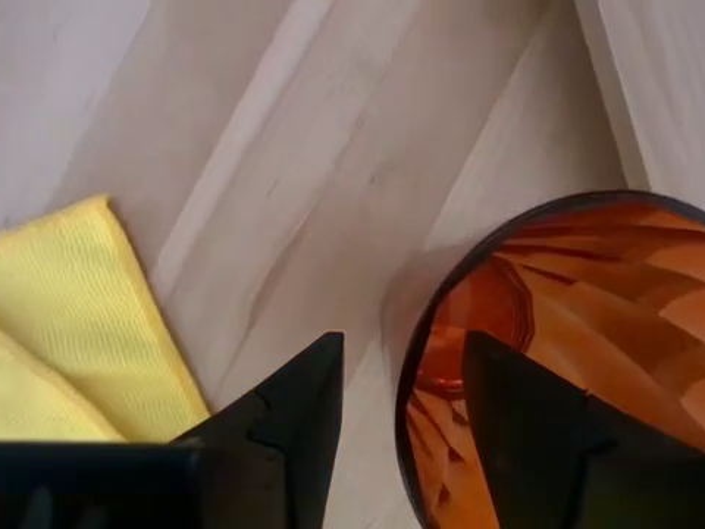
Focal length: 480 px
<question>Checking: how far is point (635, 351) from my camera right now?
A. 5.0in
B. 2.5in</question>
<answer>A. 5.0in</answer>
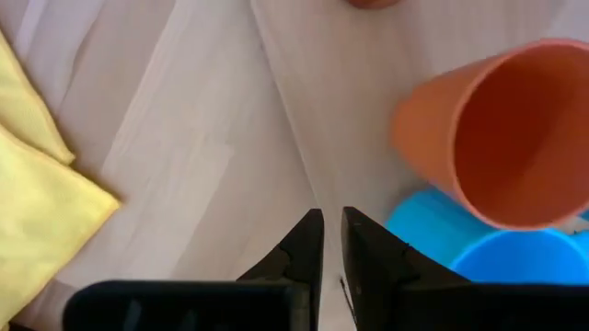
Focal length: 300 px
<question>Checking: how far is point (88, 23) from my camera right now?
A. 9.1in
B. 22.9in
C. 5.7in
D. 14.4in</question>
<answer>A. 9.1in</answer>
